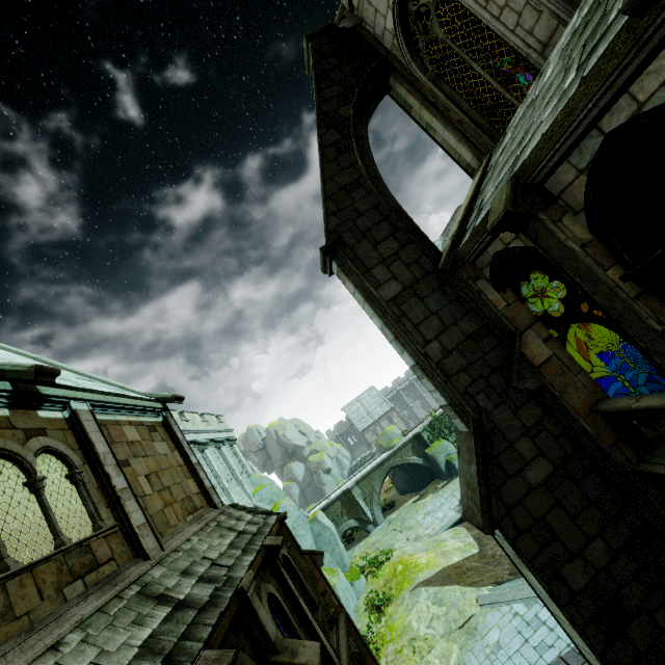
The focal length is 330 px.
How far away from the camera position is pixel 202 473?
11289mm

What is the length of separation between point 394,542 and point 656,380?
24731 mm

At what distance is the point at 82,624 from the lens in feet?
14.8

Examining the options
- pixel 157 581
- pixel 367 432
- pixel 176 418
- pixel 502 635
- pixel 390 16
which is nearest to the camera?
pixel 157 581

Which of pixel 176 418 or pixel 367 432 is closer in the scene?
pixel 176 418

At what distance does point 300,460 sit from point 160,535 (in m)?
61.5

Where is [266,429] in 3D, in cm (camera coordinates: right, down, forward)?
(-1359, 2001, 6850)

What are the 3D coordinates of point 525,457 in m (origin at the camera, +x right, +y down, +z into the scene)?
(3.81, 2.47, 6.57)

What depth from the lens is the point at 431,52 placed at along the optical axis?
881cm

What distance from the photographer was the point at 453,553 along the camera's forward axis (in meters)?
21.0

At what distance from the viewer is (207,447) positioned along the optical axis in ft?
68.5

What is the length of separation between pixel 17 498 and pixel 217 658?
13.5 feet

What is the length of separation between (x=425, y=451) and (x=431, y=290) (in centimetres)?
3113

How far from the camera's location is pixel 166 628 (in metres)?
4.93

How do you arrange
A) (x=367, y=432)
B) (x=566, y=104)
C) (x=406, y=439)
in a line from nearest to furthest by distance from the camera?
1. (x=566, y=104)
2. (x=406, y=439)
3. (x=367, y=432)

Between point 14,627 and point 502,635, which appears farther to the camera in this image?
point 502,635

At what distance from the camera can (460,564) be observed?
64.6ft

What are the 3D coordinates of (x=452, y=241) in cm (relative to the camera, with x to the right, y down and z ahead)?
(273, -207, 756)

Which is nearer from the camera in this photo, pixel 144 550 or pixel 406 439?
pixel 144 550

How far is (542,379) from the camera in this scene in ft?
22.3

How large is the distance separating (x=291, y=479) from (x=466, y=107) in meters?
66.2

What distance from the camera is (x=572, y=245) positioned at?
191 inches

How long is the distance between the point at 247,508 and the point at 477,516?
8.04 m
